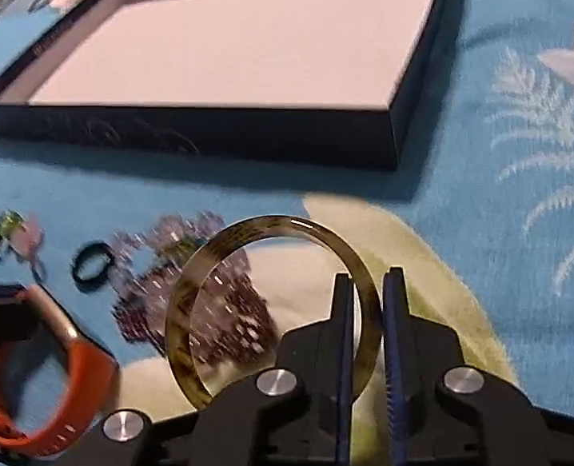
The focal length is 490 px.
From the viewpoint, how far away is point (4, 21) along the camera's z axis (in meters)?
0.520

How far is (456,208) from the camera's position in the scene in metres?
0.171

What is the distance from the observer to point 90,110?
0.235m

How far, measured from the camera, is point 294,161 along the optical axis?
0.684 feet

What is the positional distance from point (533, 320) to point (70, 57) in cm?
38.0

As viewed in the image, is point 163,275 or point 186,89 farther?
point 186,89

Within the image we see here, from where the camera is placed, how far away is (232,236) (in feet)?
0.469

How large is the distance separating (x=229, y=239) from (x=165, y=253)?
50mm

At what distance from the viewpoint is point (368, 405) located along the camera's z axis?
137 mm

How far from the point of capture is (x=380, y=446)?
128mm

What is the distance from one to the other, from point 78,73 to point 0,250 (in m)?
0.165

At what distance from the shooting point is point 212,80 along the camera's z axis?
0.888 ft

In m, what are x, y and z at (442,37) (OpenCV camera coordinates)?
(0.082, -0.104, 0.239)

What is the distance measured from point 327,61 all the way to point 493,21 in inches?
3.78

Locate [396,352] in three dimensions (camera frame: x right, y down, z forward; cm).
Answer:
(2.0, 2.3, 9.0)

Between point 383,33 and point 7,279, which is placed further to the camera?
point 383,33

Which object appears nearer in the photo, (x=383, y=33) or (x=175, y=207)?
(x=175, y=207)
